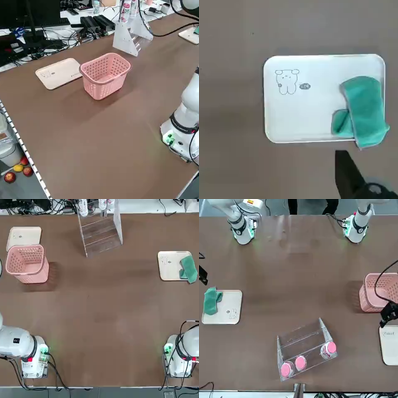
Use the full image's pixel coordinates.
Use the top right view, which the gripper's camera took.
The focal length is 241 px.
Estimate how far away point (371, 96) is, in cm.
58.0
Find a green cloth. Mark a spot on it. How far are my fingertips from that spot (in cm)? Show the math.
Where the fingertips would meet: at (266, 152), depth ≈ 15.6 cm
Green cloth: at (363, 112), depth ≈ 58.6 cm
Ahead = object depth - fingertip depth = 58.6 - 15.6 = 43.0 cm
Right of the fingertips ≈ 21.2 cm
Down from the fingertips ≈ 5.1 cm
Straight-line distance = sqrt(ahead^2 + right^2 + down^2) = sqrt(43.0^2 + 21.2^2 + 5.1^2) = 48.2 cm
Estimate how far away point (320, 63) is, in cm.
60.5
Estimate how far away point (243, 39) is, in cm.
59.4
